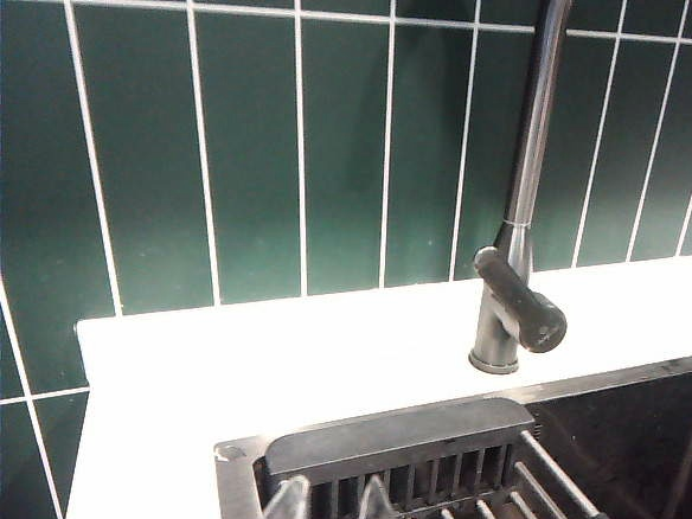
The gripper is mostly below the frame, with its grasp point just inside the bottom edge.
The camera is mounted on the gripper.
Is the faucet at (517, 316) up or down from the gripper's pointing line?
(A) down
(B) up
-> A
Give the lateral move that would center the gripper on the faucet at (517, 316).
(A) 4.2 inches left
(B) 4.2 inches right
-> B
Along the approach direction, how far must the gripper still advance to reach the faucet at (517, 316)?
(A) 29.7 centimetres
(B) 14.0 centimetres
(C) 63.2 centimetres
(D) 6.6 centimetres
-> A
